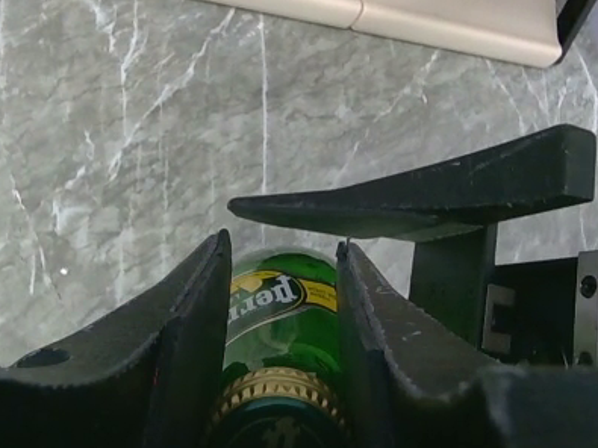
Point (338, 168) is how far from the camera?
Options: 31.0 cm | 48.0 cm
48.0 cm
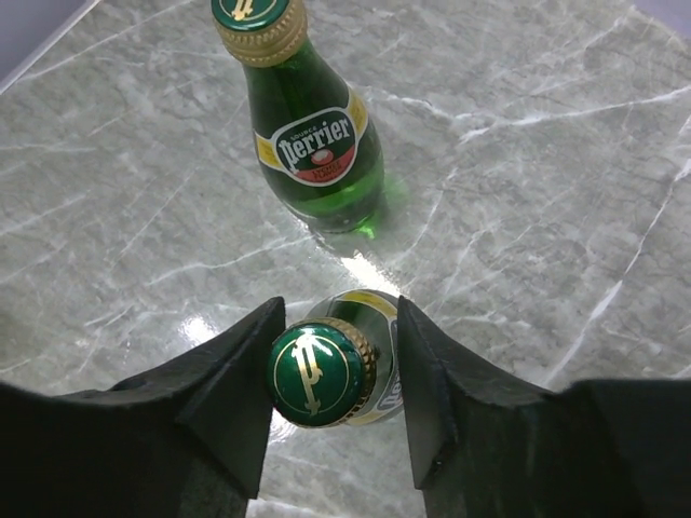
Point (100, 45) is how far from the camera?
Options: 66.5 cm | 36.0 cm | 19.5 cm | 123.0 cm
36.0 cm
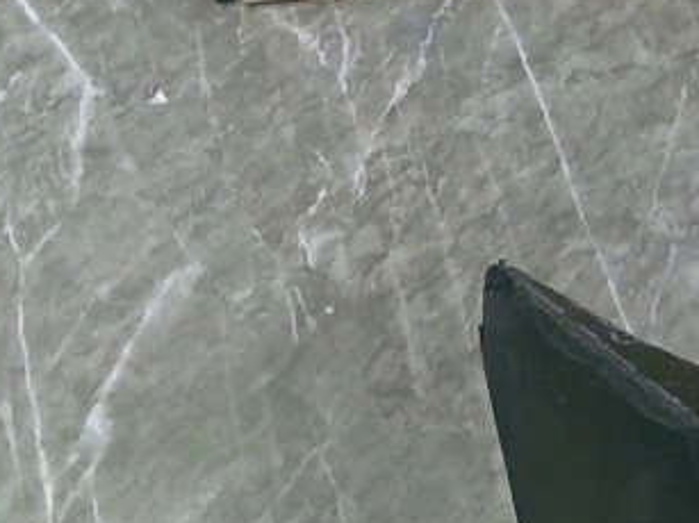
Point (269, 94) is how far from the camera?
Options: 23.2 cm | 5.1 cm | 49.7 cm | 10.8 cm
49.7 cm
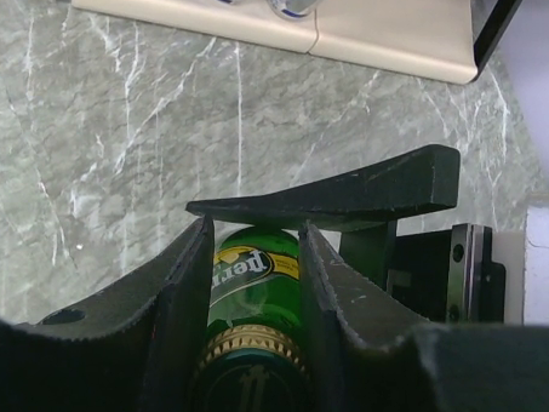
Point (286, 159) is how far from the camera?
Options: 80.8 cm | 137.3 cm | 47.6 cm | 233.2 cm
47.6 cm
